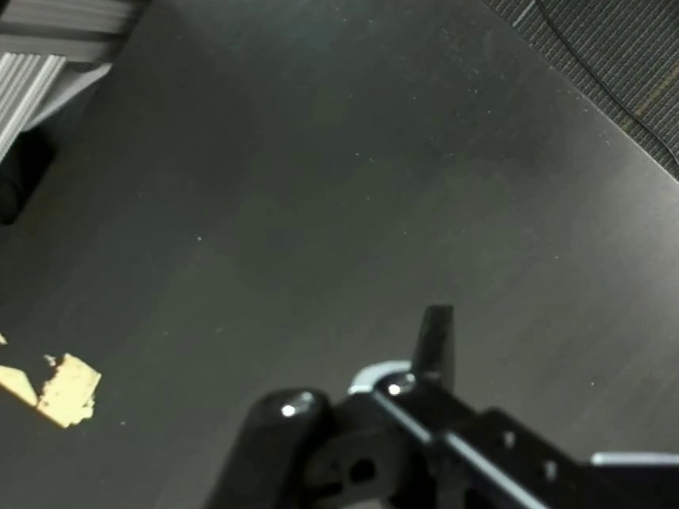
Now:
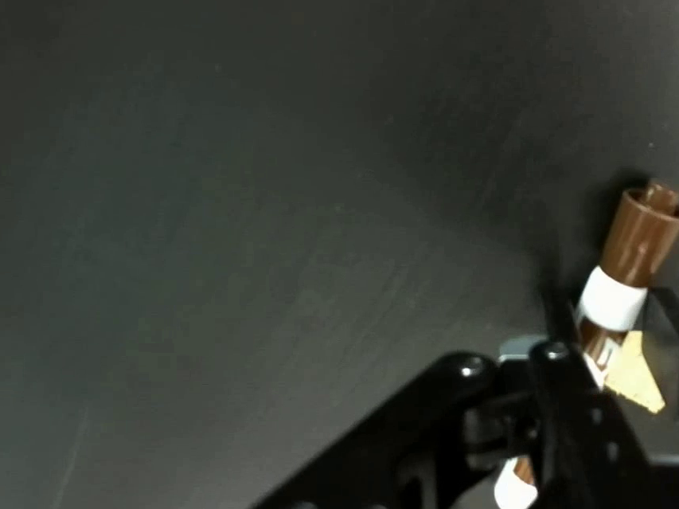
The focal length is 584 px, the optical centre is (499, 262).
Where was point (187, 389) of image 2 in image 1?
[213, 489]
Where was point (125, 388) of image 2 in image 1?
[185, 485]
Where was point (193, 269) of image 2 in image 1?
[229, 436]
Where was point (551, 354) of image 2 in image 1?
on the gripper
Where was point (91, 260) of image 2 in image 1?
[187, 426]
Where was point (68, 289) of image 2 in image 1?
[173, 437]
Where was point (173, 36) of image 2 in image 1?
[242, 350]
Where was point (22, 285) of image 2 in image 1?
[155, 433]
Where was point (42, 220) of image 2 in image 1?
[172, 408]
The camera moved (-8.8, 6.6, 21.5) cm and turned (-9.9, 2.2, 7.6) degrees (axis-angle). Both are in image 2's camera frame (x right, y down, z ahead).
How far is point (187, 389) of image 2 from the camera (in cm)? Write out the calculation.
In image 1: (213, 489)
Lens distortion: small
With the camera's turn undone = (213, 489) rotated by (9.9, -2.2, -7.6) degrees = (227, 418)
Disparity in x = 227 - 187 = 40 px
Pixels from centre = 227 - 499 = -272 px
Depth = (focal length * move right - pixels from centre * move ahead) / disparity = (584 * (-8.8) - (-272) * 21.5) / 40 = (-5139.2 - (-5848)) / 40 = 708.8 / 40 = 17.7 cm
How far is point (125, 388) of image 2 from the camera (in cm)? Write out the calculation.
In image 1: (185, 485)
Lens distortion: small
With the camera's turn undone = (185, 485) rotated by (9.9, -2.2, -7.6) degrees = (199, 418)
Disparity in x = 199 - 125 = 74 px
Pixels from centre = 199 - 499 = -300 px
Depth = (focal length * move right - pixels from centre * move ahead) / disparity = (584 * (-8.8) - (-300) * 21.5) / 74 = (-5139.2 - (-6450)) / 74 = 1310.8 / 74 = 17.7 cm
